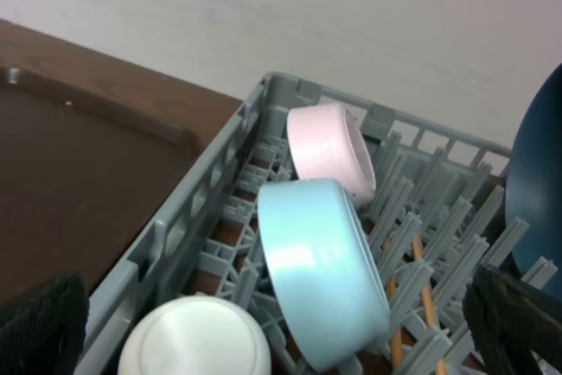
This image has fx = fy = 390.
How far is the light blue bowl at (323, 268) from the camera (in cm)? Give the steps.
True size ≈ 5.5 cm
Edge pixels: (273, 284), (369, 250)
Size in pixels = √((369 − 273)² + (284 − 250)²) = 102 px
Depth = focal length × true size / size in pixels = 390 × 5.5 / 102 = 21.0 cm
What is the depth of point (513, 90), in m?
0.528
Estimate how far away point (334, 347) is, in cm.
20.0
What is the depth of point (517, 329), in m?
0.077
